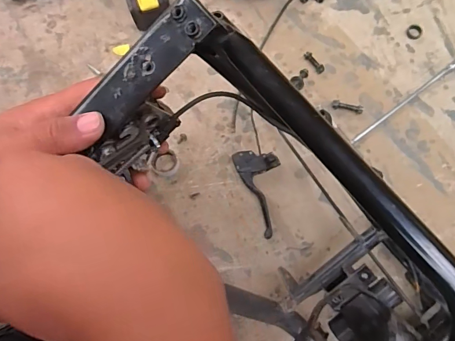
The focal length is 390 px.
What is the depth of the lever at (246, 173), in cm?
65.9
